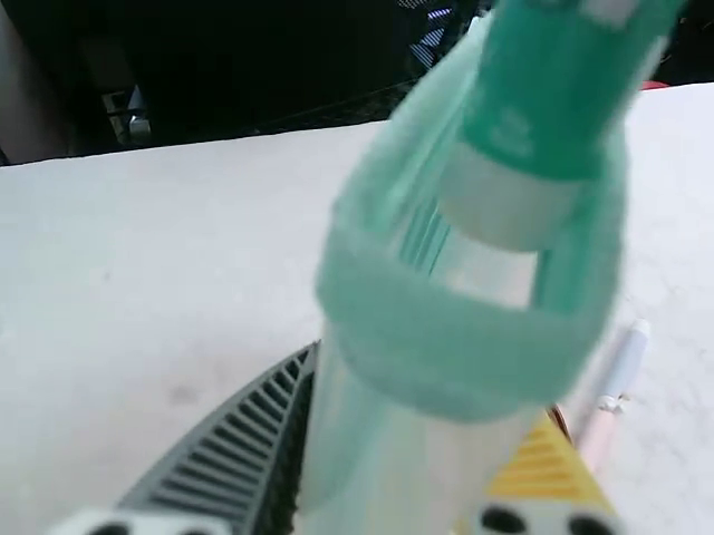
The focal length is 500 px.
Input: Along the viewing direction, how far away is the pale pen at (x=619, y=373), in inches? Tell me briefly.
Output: Seen from the camera, the pale pen at (x=619, y=373) lies at a depth of 11.7 inches.
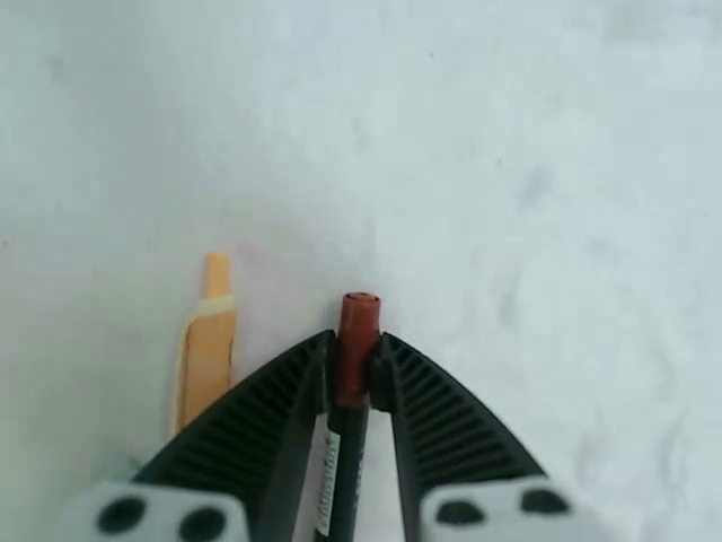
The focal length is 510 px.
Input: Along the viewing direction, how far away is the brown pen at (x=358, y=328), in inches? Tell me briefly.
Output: Seen from the camera, the brown pen at (x=358, y=328) lies at a depth of 5.1 inches.
